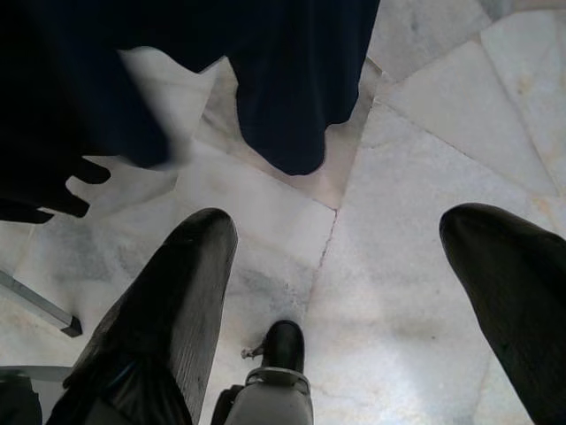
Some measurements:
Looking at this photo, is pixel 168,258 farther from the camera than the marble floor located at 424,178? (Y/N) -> N.
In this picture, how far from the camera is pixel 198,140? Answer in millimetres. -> Roughly 693 mm.
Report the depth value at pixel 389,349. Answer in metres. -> Roughly 0.615 m.
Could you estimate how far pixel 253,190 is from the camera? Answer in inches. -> Roughly 26.4 in.
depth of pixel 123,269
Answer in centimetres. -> Roughly 66.1 cm.
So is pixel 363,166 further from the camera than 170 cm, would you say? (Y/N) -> N.
